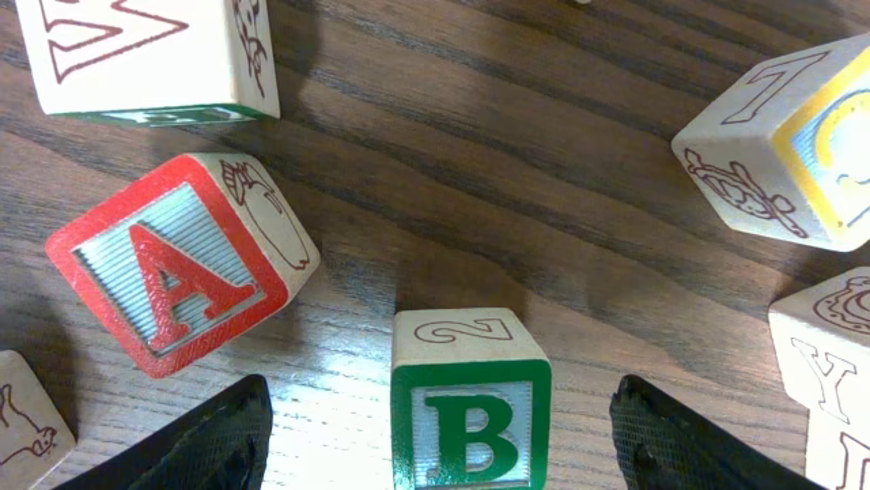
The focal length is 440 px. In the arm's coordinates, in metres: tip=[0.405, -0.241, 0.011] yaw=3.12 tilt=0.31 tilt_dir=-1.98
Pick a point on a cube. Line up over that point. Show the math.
Cube: pixel (768, 150)
Where the gripper would land: (433, 402)
Gap right in the image ≈ 0.059 m
Gap up in the image ≈ 0.053 m
Image right, in the arm's axes = (cos(yaw), sin(yaw)) = (cos(3.12), sin(3.12)) = (-1.000, 0.022)
Image up, in the arm's axes = (-sin(yaw), cos(yaw)) = (-0.022, -1.000)
Move = gap right × image right + gap up × image up = 0.059 × (-1.000, 0.022) + 0.053 × (-0.022, -1.000) = (-0.060, -0.052) m
New position = tip + move = (0.405, -0.241) + (-0.060, -0.052) = (0.345, -0.293) m
Distance to move = √((-0.060)² + (-0.052)²) = 0.079 m
Lined up already (within 0.02 m)? 0.079 ≥ 0.02, so no
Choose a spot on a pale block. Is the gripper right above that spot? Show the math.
Pale block: pixel (37, 441)
Where the gripper would land: (433, 402)
Gap right in the image ≈ -0.089 m
Gap up in the image ≈ -0.012 m
Image right, in the arm's axes = (cos(yaw), sin(yaw)) = (cos(3.12), sin(3.12)) = (-1.000, 0.022)
Image up, in the arm's axes = (-sin(yaw), cos(yaw)) = (-0.022, -1.000)
Move = gap right × image right + gap up × image up = -0.089 × (-1.000, 0.022) + (-0.012) × (-0.022, -1.000) = (0.089, 0.010) m
New position = tip + move = (0.405, -0.241) + (0.089, 0.010) = (0.494, -0.231) m
Distance to move = √(0.089² + 0.010²) = 0.090 m
Lined up (within 0.02 m)? 0.090 ≥ 0.02, so no
